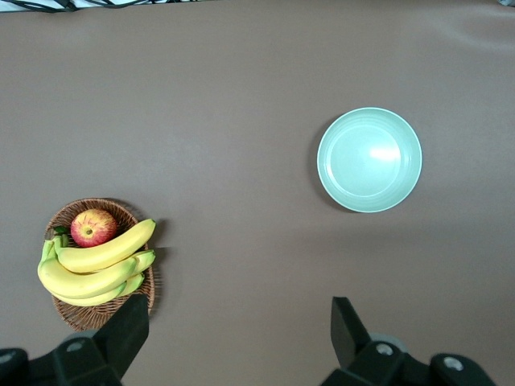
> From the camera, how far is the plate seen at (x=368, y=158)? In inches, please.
Around 23.9 inches.
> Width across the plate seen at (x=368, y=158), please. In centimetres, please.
About 19.8 centimetres.
